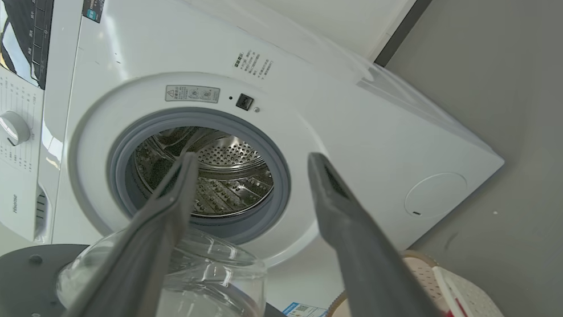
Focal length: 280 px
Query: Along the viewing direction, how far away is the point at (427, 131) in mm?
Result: 474
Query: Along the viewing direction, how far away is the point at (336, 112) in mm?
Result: 436
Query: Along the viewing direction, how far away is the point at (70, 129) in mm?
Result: 416
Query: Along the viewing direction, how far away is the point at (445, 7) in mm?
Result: 837
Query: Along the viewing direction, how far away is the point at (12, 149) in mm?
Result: 439
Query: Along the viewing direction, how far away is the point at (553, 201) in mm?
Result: 477
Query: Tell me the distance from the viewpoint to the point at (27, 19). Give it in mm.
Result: 324
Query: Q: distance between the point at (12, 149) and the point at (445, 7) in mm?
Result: 1110
